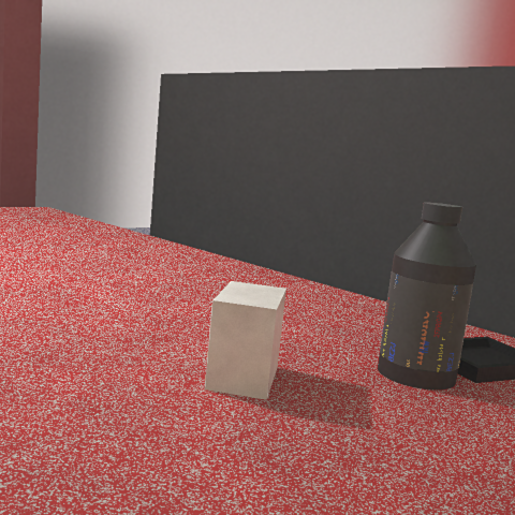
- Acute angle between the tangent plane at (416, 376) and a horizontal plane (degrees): 90
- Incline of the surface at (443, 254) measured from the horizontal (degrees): 56
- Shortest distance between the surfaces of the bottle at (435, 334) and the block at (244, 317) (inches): 3.4
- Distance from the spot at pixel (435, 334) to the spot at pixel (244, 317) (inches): 6.2
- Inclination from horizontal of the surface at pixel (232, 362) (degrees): 90
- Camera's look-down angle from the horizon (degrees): 10
